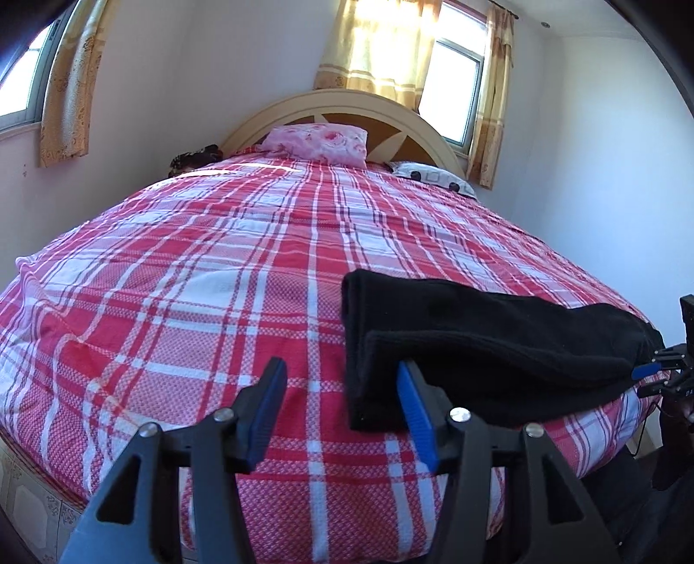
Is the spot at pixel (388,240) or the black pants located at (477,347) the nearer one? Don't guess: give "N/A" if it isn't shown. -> the black pants located at (477,347)
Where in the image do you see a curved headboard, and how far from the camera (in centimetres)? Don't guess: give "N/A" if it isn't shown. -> (347,108), 149.6 centimetres
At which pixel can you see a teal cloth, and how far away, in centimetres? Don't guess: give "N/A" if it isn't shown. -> N/A
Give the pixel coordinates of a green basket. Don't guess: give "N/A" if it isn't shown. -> N/A
